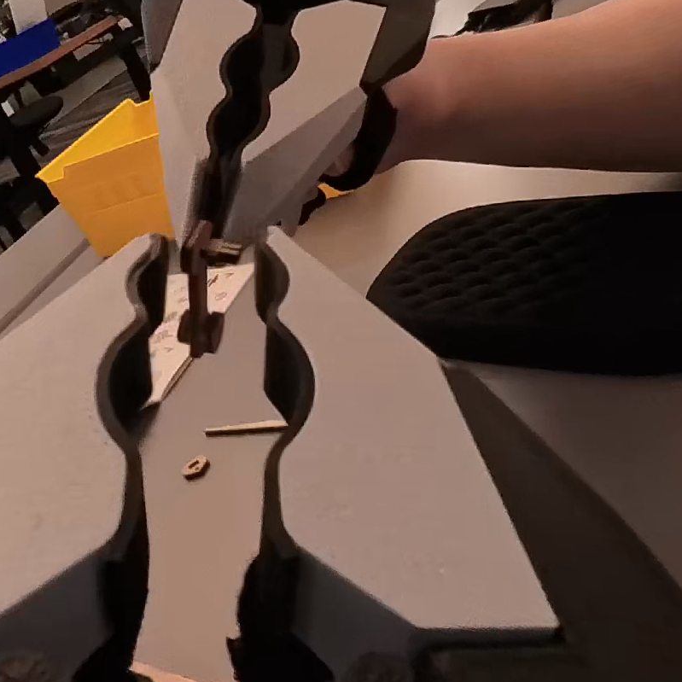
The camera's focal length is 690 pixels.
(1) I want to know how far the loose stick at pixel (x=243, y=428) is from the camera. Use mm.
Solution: The camera is 360 millimetres from the loose stick at pixel (x=243, y=428).
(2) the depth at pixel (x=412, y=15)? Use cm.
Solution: 20.5 centimetres, roughly.
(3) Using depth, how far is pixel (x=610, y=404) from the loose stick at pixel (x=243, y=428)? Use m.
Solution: Looks like 0.169 metres.
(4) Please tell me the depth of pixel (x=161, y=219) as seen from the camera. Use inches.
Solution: I'd estimate 23.9 inches.
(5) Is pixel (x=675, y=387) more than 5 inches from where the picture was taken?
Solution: yes
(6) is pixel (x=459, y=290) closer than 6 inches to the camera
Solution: no
